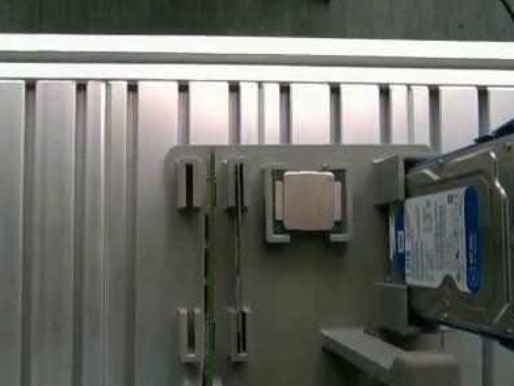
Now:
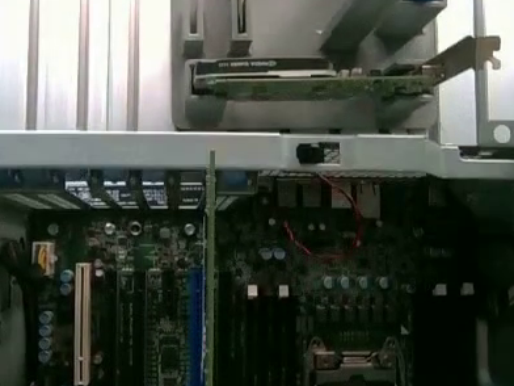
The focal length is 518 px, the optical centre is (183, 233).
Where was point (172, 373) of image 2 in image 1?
out of view
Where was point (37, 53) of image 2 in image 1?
[29, 351]
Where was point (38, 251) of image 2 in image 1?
out of view
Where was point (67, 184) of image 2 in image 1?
out of view
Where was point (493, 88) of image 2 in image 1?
[501, 379]
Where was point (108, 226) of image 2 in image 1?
out of view
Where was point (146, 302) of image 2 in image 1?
out of view
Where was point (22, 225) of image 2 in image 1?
out of view
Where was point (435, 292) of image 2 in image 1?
out of view
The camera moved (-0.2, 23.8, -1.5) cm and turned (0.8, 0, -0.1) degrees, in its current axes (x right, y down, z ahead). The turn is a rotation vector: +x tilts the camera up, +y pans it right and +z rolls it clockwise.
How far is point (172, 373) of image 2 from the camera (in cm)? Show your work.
In image 1: out of view, so can't triangulate
Estimated depth ≈ 37.6 cm
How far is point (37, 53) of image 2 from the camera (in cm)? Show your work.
In image 1: (29, 351)
Lens distortion: small
Corrected for the turn = (29, 351) rotated by (-0.8, 0, 0.1) degrees = (28, 358)
Disparity in y = 358 − 53 = 305 px
Pixels from centre = 358 − 233 = 125 px
Depth = (focal length × move down − pixels from centre × move ahead) ÷ disparity = (518 × 23.8 − 125 × (-1.5)) ÷ 305 = (12328.4 − (-187.5)) ÷ 305 = 12515.9 ÷ 305 = 41.0 cm
